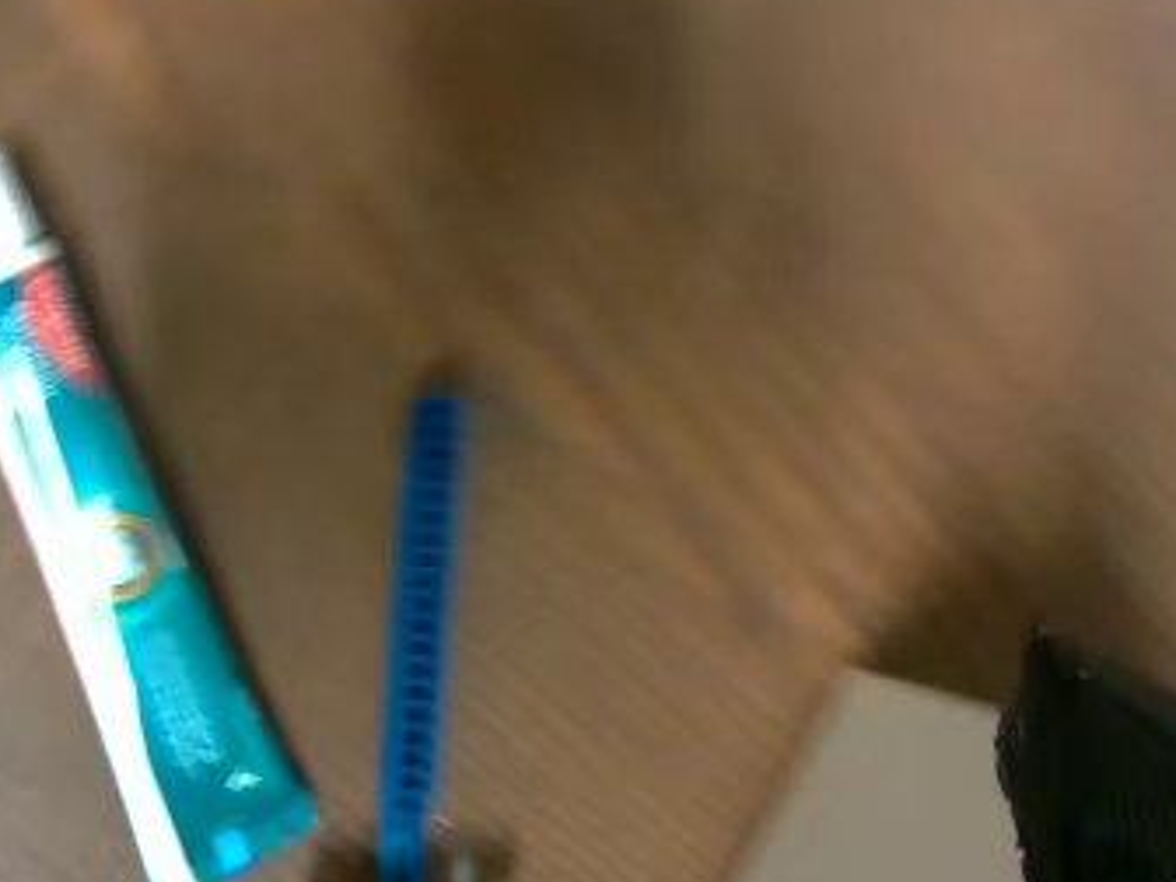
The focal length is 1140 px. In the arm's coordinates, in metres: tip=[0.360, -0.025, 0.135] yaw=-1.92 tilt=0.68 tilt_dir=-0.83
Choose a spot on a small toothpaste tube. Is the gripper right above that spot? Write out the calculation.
Small toothpaste tube: at (215, 803)
Where the gripper would land: (188, 561)
Error right in the picture ≈ 0.007 m
Error up in the picture ≈ -0.046 m
Picture right, in the arm's axes = (cos(yaw), sin(yaw)) = (cos(-1.92), sin(-1.92)) = (-0.342, -0.940)
Picture up, in the arm's axes = (-sin(yaw), cos(yaw)) = (0.940, -0.342)
Move = error right · picture right + error up · picture up = 0.007 · (-0.342, -0.940) + (-0.046) · (0.940, -0.342) = (-0.046, 0.009) m
Goal = tip + move = (0.360, -0.025) + (-0.046, 0.009) = (0.314, -0.016) m
Length of the move = √((-0.046)² + 0.009²) = 0.047 m
Lined up (within 0.02 m)? 0.047 ≥ 0.02, so no
